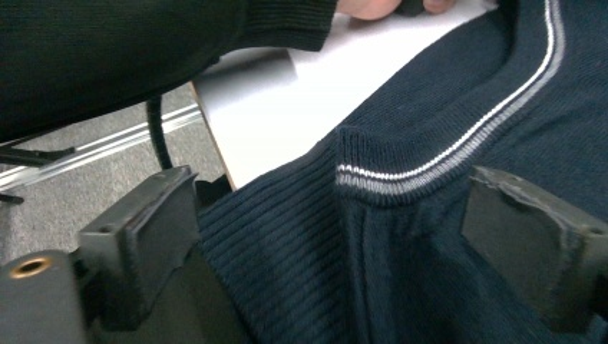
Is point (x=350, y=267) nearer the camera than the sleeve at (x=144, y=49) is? yes
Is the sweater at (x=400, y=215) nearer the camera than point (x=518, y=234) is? no
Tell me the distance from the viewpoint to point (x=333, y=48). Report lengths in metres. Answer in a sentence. Looking through the camera, point (x=333, y=48) is about 0.20 metres away.
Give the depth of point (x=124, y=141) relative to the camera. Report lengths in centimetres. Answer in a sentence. Measured from the camera, point (x=124, y=141) is 110 centimetres away.
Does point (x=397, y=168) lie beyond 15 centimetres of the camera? no
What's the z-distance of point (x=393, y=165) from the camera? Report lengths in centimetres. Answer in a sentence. Point (x=393, y=165) appears at a camera distance of 12 centimetres.
